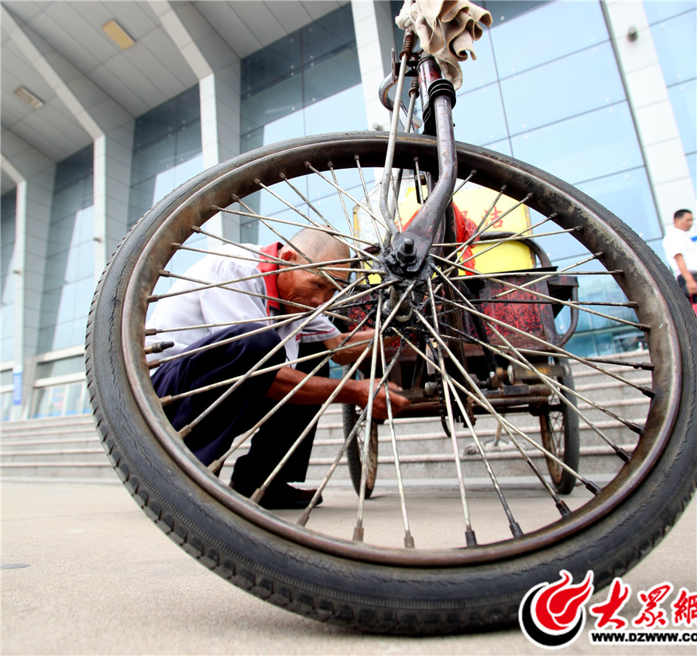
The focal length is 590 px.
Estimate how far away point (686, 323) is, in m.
0.91
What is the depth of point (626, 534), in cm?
76.5
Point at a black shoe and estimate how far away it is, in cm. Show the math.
Location: (283, 497)
Edges: (230, 486), (321, 500)
Size in the image = sqrt((321 - 230)^2 + (500 - 486)^2) = 92 px
Real size ≈ 28.6 cm
Depth = focal length * real size / size in the image = 590 * 28.6 / 92 = 183.4 cm
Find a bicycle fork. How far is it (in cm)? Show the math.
Location: (441, 195)
Edges: (411, 277), (434, 59)
Size in the image = sqrt((434 - 411)^2 + (277 - 59)^2) = 219 px
Real size ≈ 38.3 cm
Depth = focal length * real size / size in the image = 590 * 38.3 / 219 = 103.2 cm
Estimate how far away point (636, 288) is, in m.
0.96
